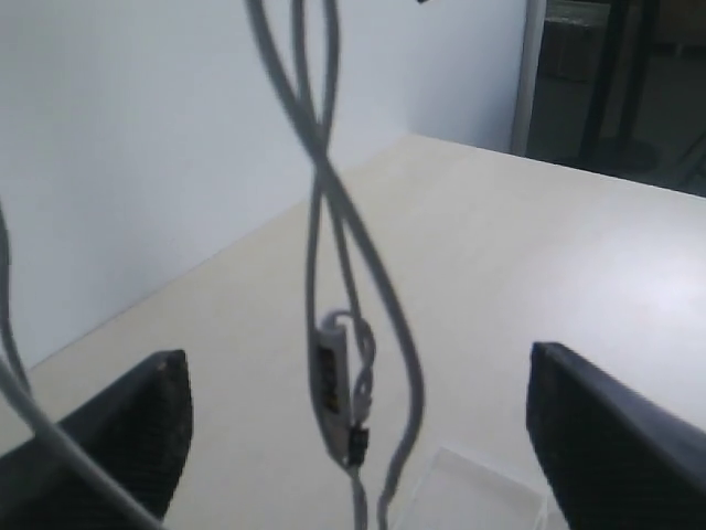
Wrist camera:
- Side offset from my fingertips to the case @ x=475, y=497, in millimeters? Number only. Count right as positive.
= 98
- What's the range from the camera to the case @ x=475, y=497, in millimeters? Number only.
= 435
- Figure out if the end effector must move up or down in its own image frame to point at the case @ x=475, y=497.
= down
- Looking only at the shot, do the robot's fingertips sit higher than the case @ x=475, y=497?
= yes
